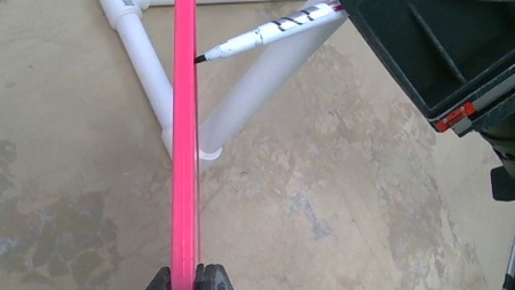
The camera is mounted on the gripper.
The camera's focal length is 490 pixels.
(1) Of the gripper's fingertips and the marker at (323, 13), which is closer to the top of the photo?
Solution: the marker at (323, 13)
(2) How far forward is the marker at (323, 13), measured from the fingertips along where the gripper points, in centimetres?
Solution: 13.8 cm
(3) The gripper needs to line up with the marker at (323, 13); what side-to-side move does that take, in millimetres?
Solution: 57 mm to the right
